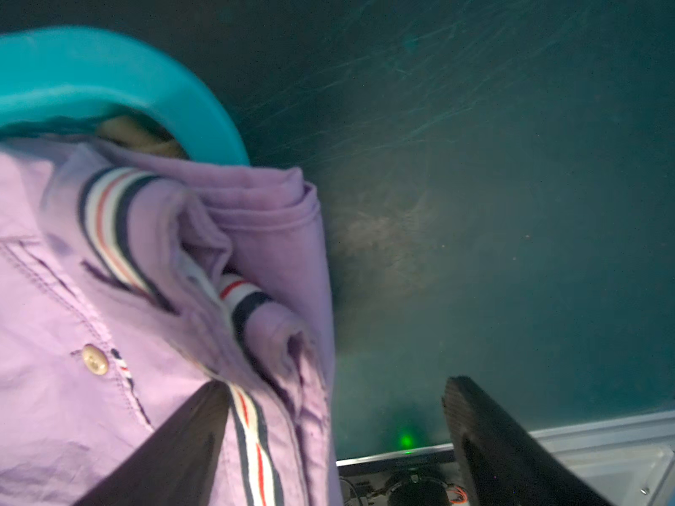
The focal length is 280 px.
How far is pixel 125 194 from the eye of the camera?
7.2cm

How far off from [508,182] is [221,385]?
0.195 metres

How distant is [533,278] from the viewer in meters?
0.220

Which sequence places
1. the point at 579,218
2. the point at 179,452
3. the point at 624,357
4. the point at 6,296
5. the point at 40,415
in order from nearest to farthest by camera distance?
the point at 179,452
the point at 6,296
the point at 40,415
the point at 579,218
the point at 624,357

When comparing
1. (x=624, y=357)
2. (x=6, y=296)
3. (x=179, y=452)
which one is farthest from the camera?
(x=624, y=357)

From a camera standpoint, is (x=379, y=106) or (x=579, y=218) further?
(x=579, y=218)

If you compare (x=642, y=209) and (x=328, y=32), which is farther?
(x=642, y=209)

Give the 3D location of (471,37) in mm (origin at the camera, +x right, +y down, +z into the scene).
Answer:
(72, -108, 153)

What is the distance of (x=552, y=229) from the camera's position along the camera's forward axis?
204 mm

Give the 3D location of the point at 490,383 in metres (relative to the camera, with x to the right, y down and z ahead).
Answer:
(0.140, 0.111, 0.267)

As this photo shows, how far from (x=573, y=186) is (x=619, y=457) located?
333mm

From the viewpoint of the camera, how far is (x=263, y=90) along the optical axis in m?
0.155

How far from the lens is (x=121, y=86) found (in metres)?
0.082

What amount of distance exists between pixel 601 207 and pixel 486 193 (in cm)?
8.4

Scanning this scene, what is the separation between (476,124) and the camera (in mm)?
171

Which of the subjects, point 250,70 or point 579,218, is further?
point 579,218

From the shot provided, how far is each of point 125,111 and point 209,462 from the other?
0.105 m

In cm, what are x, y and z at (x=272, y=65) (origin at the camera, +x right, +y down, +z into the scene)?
(-3.6, -9.5, 15.1)

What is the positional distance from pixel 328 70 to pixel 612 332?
0.984 feet

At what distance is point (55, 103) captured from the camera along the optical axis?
80 millimetres

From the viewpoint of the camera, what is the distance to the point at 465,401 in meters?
0.083

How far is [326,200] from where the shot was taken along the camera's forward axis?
183mm

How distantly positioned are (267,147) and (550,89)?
0.168 meters
